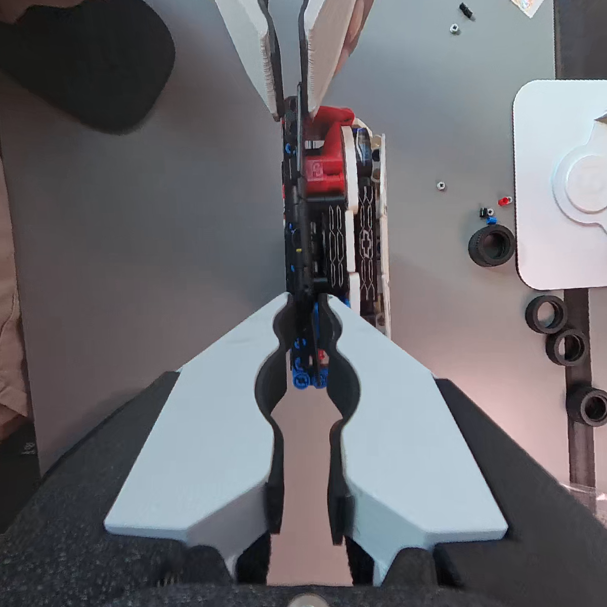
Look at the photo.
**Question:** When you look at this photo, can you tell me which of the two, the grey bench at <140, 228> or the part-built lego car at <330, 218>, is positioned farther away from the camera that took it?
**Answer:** The grey bench, by depth.

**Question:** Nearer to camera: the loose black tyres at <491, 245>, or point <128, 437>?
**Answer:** The nearer one is point <128, 437>.

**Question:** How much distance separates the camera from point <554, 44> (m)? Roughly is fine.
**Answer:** Roughly 0.47 m from the viewpoint.

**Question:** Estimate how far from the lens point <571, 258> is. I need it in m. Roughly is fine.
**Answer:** It's 0.46 m away.

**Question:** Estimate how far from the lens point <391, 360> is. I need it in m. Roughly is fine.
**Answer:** 0.10 m.

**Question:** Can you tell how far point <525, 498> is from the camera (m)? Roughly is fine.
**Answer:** Maybe 0.06 m.

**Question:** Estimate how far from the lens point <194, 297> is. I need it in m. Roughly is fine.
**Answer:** The camera is 0.43 m from point <194, 297>.

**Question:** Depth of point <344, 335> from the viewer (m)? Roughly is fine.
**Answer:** It's about 0.11 m away.

